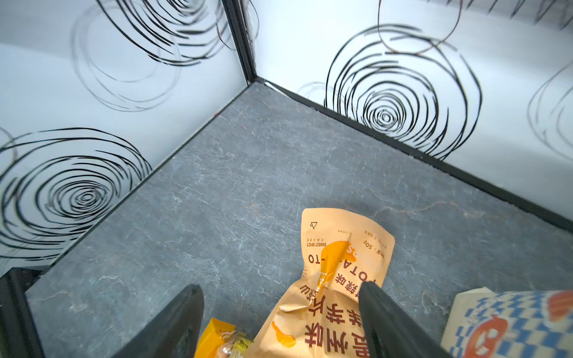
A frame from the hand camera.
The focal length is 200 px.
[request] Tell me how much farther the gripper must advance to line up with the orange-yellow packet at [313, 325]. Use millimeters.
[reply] 93 millimeters from the fingertips.
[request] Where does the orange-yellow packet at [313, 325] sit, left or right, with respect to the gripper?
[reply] I'd say right.
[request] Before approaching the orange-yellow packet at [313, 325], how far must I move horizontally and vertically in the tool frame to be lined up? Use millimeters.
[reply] It's 46 millimeters right and 195 millimeters down in the gripper's frame.
